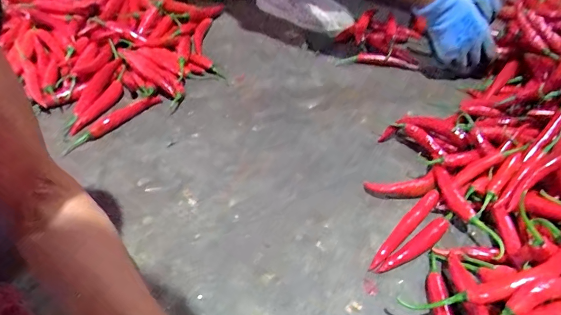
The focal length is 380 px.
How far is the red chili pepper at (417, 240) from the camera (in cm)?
43.7
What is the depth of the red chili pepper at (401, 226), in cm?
45.2
